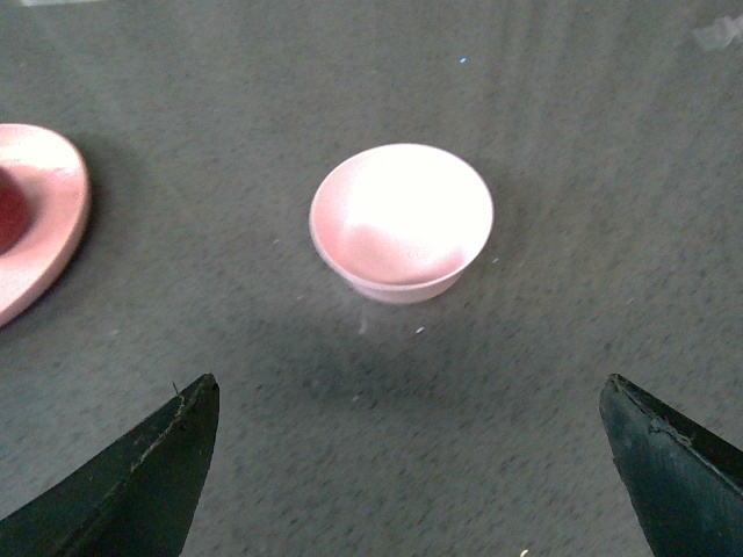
In the gripper's forward direction, the gap from the tips to the bowl located at <401, 215> measures 25 cm.
The Euclidean distance from the gripper fingertips to the apple is 39 cm.
